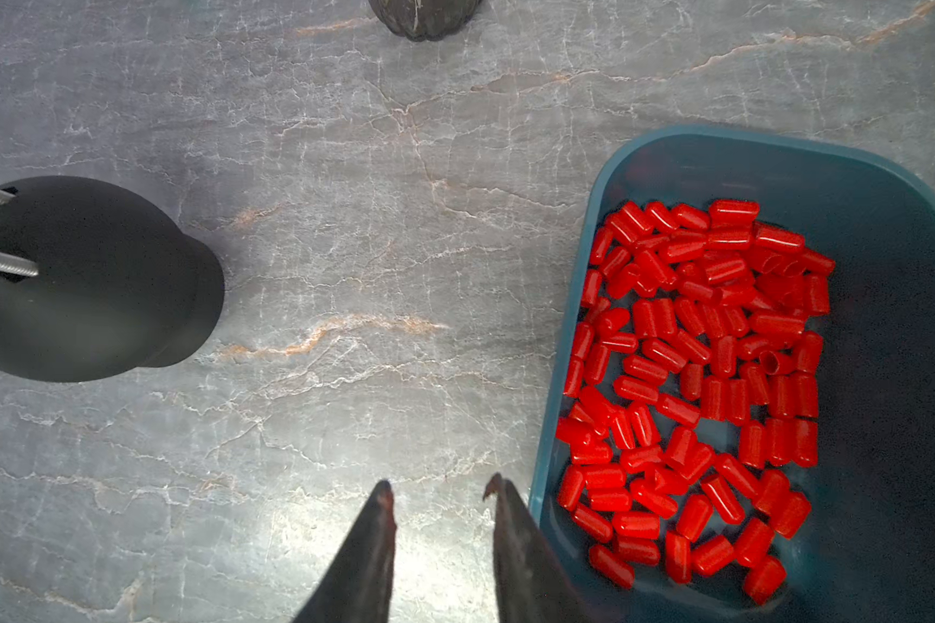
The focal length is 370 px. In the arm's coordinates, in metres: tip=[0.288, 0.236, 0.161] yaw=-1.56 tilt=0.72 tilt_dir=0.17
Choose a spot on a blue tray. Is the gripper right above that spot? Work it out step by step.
Blue tray: at (869, 557)
Spot straight below the gripper: (474, 441)
Gap right in the image ≈ 0.186 m
Gap up in the image ≈ -0.042 m
Image right, in the arm's axes = (cos(yaw), sin(yaw)) = (cos(-1.56), sin(-1.56)) = (0.011, -1.000)
Image up, in the arm's axes = (-sin(yaw), cos(yaw)) = (1.000, 0.011)
Move = gap right * image right + gap up * image up = 0.186 * (0.011, -1.000) + (-0.042) * (1.000, 0.011) = (-0.040, -0.186) m
New position = tip + move = (0.288, 0.236) + (-0.040, -0.186) = (0.248, 0.050) m
Length of the move = sqrt((-0.040)^2 + (-0.186)^2) = 0.190 m
Lined up (within 0.02 m)? 0.190 >= 0.02, so no
